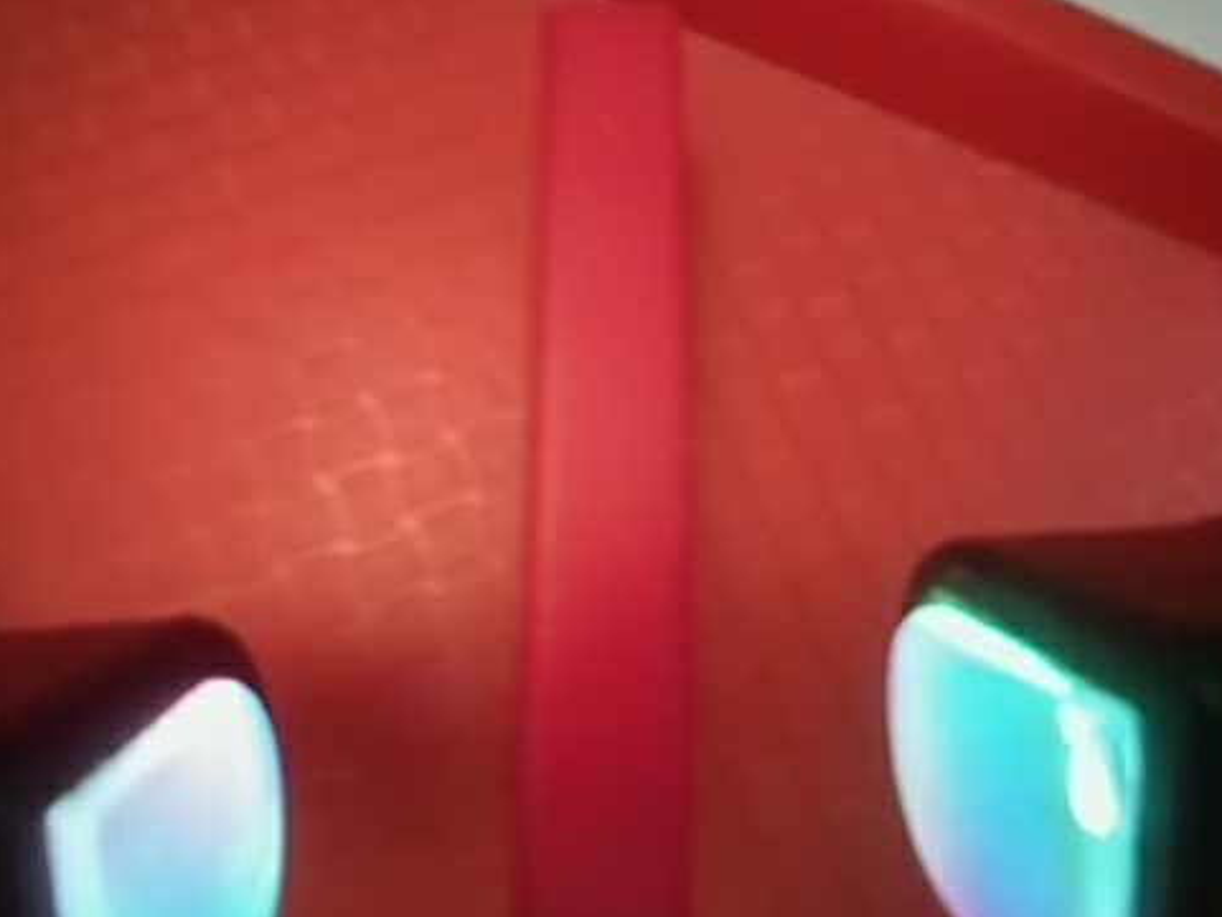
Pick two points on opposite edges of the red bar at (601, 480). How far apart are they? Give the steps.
Actual size ≈ 1.6 cm
Edges: (527, 480), (689, 480)
Size in the image = 689 - 527 = 162 px
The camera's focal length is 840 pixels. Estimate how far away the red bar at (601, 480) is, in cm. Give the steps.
Depth = focal length * actual size / size in the image = 840 * 1.6 / 162 = 8.3 cm
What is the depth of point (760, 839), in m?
0.099
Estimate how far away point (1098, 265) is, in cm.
11.8
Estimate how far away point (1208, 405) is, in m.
0.114
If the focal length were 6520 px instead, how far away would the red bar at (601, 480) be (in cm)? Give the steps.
Depth = focal length * actual size / size in the image = 6520 * 1.6 / 162 = 64.4 cm
